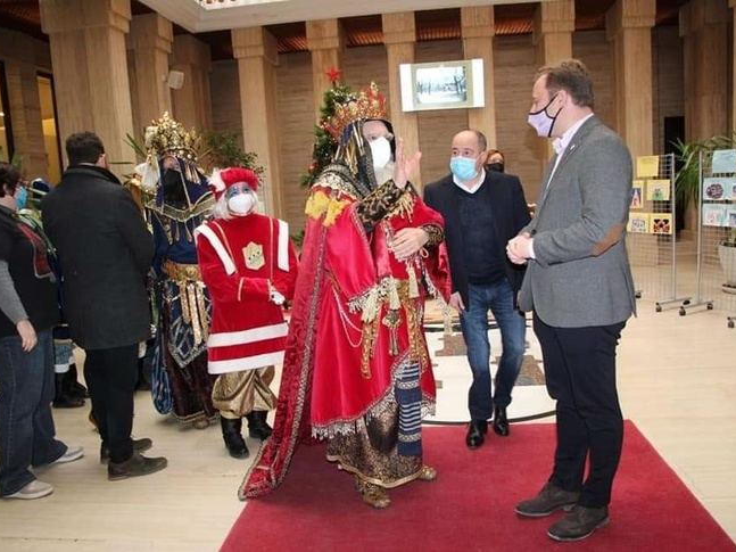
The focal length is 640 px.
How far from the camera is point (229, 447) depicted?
11.9 feet

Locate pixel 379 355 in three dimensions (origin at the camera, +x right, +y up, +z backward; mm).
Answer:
(50, -347, -2791)

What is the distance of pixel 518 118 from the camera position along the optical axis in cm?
1211

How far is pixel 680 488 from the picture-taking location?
9.29ft

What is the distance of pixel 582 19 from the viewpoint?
36.2ft

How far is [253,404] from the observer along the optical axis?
3.67m

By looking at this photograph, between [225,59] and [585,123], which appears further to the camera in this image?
[225,59]

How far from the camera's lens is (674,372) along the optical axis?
4.54 meters

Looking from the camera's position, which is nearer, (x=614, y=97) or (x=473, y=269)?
(x=473, y=269)

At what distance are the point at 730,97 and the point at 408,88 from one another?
5392mm

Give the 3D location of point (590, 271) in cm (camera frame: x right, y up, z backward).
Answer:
(81, 2, -231)

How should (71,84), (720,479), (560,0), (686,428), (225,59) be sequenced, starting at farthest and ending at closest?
(225,59), (560,0), (71,84), (686,428), (720,479)

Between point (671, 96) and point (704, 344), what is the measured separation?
8.37 m

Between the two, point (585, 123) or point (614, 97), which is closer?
point (585, 123)

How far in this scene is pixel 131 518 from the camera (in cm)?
298

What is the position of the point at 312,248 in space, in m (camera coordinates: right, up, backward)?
(-0.25, 0.12, -2.85)

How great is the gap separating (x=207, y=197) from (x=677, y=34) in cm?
1101

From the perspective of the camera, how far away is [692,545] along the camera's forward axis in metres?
2.39

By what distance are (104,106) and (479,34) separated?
540cm

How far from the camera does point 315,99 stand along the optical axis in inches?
383

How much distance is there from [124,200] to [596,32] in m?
10.9

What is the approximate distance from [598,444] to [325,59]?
8653 millimetres

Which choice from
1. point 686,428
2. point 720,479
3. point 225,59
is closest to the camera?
point 720,479
